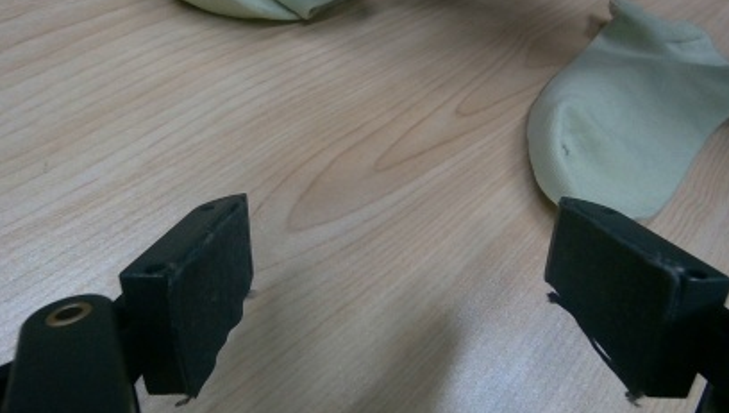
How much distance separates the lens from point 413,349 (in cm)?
11.2

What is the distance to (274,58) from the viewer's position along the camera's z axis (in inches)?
6.37

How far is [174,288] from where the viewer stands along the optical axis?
0.201ft

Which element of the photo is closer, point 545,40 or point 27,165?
point 27,165

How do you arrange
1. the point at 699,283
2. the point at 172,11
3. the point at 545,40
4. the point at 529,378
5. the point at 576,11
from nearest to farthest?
the point at 699,283 → the point at 529,378 → the point at 172,11 → the point at 545,40 → the point at 576,11

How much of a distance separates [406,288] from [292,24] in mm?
129

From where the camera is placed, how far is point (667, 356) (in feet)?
0.214

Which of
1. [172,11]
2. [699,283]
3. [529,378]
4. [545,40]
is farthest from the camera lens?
[545,40]

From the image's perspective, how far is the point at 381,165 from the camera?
144mm

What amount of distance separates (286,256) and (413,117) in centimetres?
8.0

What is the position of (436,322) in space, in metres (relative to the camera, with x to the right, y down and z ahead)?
(0.022, 0.035, 0.118)

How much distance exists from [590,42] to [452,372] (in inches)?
8.10

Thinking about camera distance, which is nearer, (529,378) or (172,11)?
(529,378)

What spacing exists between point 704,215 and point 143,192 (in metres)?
0.220

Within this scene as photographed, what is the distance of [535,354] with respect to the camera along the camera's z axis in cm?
11.8

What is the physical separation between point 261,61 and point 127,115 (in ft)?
0.181

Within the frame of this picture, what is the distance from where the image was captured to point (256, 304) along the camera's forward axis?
0.110 m

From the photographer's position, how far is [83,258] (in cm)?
10.7

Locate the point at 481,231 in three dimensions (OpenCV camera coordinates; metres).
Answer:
(0.042, 0.009, 0.138)

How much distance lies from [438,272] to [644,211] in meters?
0.096

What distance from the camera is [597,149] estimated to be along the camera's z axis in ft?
0.541

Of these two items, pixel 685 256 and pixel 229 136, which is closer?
pixel 685 256

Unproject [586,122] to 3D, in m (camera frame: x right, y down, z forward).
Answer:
(0.093, -0.035, 0.162)
